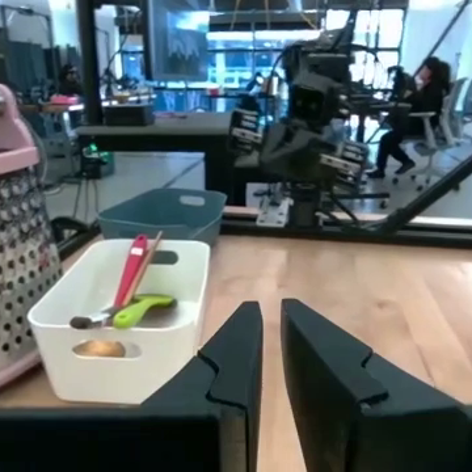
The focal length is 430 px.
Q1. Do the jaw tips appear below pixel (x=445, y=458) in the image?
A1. No.

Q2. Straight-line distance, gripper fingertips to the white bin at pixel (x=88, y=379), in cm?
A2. 29.2 centimetres.

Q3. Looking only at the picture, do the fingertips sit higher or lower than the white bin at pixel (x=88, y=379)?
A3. Higher.

